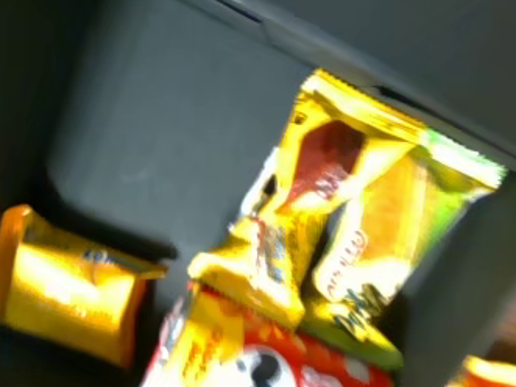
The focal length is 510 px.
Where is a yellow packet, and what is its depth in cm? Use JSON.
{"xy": [67, 286], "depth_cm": 23.0}
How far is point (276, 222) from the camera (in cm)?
21.2
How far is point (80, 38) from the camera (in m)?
0.218
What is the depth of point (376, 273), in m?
0.223
